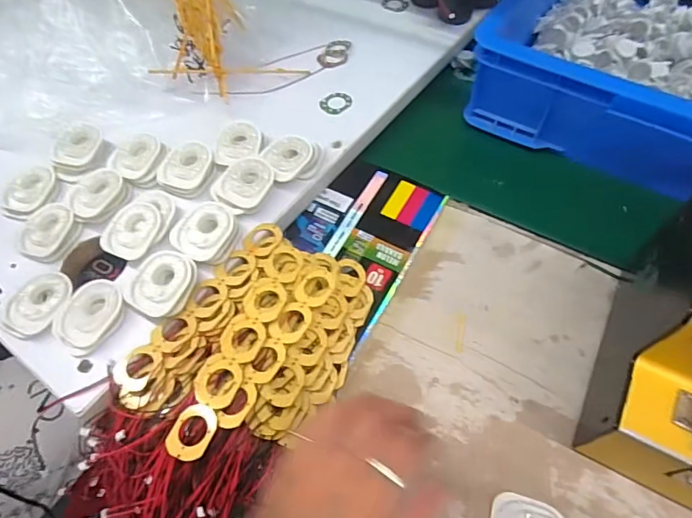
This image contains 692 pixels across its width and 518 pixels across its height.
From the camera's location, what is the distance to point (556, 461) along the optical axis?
13.99 inches

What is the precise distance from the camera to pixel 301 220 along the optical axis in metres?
0.491

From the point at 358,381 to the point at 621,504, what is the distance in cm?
21.7

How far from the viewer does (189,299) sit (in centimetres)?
40.1

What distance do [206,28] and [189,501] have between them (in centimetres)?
49.4

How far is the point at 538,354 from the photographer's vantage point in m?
0.408

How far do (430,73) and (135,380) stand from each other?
19.76 inches

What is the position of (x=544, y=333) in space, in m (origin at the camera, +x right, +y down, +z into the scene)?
(0.182, 0.068, 0.418)

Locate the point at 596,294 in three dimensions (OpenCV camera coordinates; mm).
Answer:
(236, 33, 428)

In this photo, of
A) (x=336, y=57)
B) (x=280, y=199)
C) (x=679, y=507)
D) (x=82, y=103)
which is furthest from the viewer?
(x=336, y=57)

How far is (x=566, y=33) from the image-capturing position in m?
0.576

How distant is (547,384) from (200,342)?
0.981ft

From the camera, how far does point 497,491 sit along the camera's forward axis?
13.54 inches

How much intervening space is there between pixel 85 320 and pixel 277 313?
16.4 centimetres

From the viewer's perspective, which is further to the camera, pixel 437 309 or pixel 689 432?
pixel 437 309

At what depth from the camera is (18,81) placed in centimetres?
50.7

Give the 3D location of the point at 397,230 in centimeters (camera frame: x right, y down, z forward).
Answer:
(5.4, -3.1, 47.8)

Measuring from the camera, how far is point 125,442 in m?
0.349

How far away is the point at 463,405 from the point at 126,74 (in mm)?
500

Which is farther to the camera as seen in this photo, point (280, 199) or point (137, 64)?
point (137, 64)

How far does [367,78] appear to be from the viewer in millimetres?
595

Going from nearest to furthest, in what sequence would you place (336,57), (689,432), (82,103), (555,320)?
(689,432), (555,320), (82,103), (336,57)

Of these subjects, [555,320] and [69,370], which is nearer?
[69,370]
